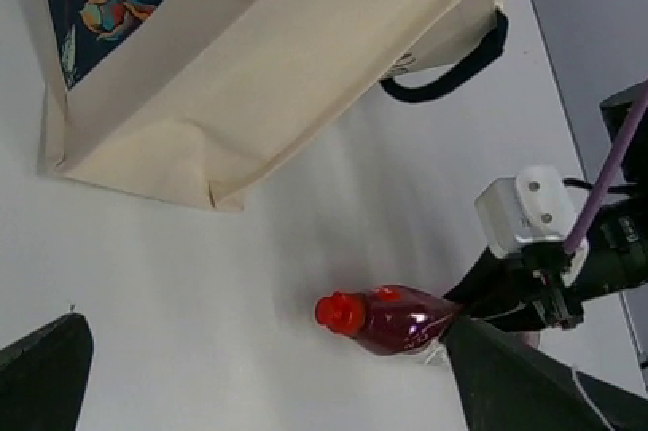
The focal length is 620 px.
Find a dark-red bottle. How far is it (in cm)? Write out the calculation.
Location: (390, 318)
Edge pixels: (386, 287), (389, 354)
Size in pixels = sqrt((389 - 386)^2 + (354 - 287)^2) = 67 px
Actual size: about 4.9 cm
Depth = focal length * actual size / size in pixels = 620 * 4.9 / 67 = 45.3 cm
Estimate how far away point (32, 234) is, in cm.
38.8
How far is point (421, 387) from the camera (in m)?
0.54
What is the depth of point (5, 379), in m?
0.10
